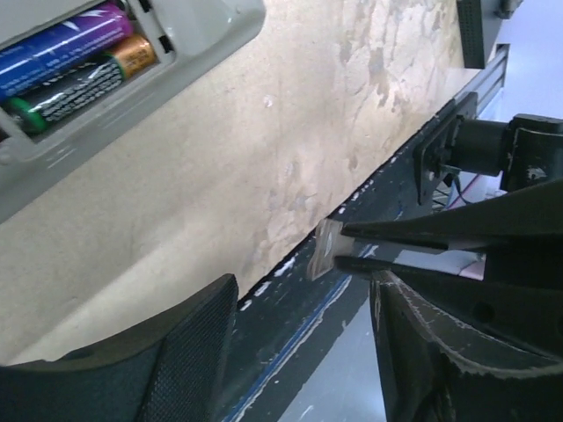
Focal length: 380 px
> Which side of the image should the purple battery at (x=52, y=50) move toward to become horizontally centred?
Right
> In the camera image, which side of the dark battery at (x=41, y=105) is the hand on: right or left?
Right
